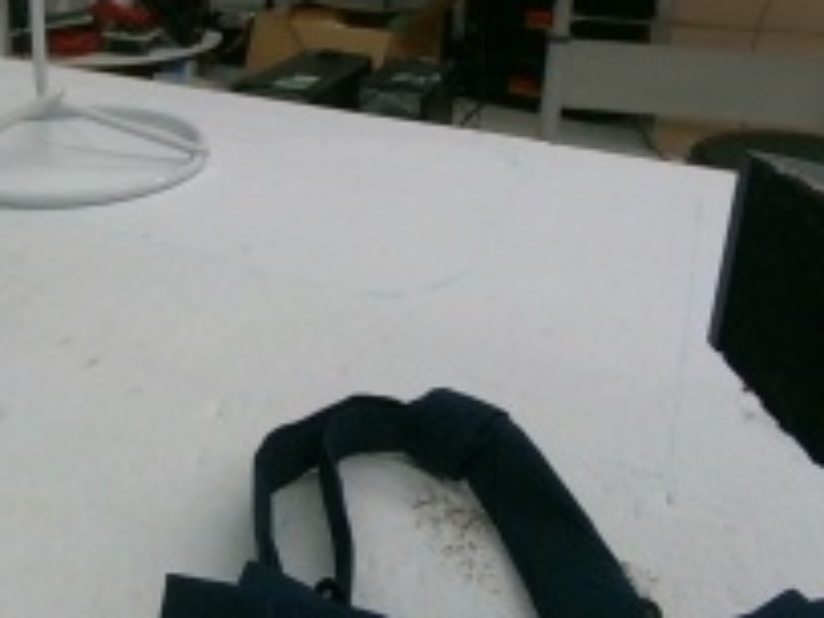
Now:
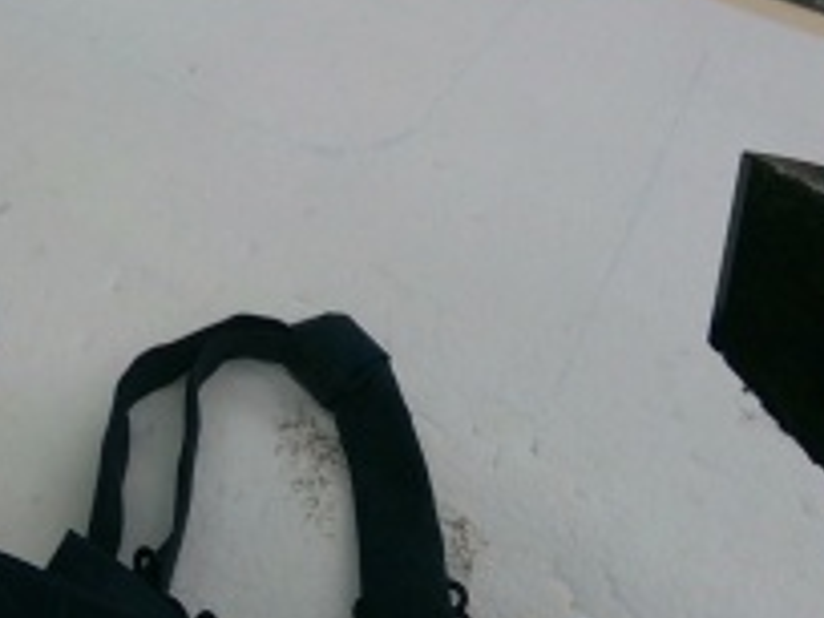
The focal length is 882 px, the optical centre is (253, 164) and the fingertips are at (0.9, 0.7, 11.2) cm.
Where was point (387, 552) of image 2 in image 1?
[564, 583]
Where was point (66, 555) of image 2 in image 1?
[254, 576]
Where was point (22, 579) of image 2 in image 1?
[214, 594]
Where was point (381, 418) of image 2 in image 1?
[518, 463]
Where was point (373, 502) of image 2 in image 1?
[532, 545]
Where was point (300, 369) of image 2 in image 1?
[421, 448]
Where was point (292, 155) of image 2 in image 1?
[356, 300]
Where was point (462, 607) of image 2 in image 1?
out of view
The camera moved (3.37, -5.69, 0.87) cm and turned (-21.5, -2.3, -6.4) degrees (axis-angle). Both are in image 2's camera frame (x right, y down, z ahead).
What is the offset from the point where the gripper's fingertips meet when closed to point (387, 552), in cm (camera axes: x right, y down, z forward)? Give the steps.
Match in image 1: (564, 583)
Lens distortion: small
Corrected for the turn = (564, 583) rotated by (21.5, 2.3, 6.4) degrees = (544, 258)
Shift in y = 258 - 552 = -294 px
Pixels from centre = 258 - 164 = 94 px
Depth = (focal length * move down - pixels from centre * move ahead) / shift = (882 * (-5.69) - 94 * 0.87) / (-294) = (-5018.58 - 81.78) / (-294) = -5100.36 / (-294) = 17.3 cm
Right of the camera = (x - centre x) * depth / focal length = (387 - 253) * 17.3 / 882 = 2.6 cm
Down from the camera = (y - centre y) * depth / focal length = (552 - 164) * 17.3 / 882 = 7.6 cm
Offset = (right, down, depth) - fingertips = (2.6, 7.6, 17.3) - (0.9, 0.7, 11.2) = (1.7, 6.9, 6.1) cm
Would the fingertips close on that exact spot? no
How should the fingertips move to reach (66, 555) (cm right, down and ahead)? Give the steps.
Match in image 1: (254, 576)
Lens distortion: small
Corrected for the turn = (254, 576) rotated by (21.5, 2.3, 6.4) degrees = (264, 219)
Shift in y = 219 - 555 = -336 px
Pixels from centre = 219 - 164 = 55 px
Depth = (focal length * move down - pixels from centre * move ahead) / shift = (882 * (-5.69) - 55 * 0.87) / (-336) = (-5018.58 - 47.85) / (-336) = -5066.43 / (-336) = 15.1 cm
Right of the camera = (x - centre x) * depth / focal length = (66 - 253) * 15.1 / 882 = -3.2 cm
Down from the camera = (y - centre y) * depth / focal length = (555 - 164) * 15.1 / 882 = 6.7 cm
Offset = (right, down, depth) - fingertips = (-3.2, 6.7, 15.1) - (0.9, 0.7, 11.2) = (-4.1, 6.0, 3.9) cm
Would the fingertips close on that exact spot? no
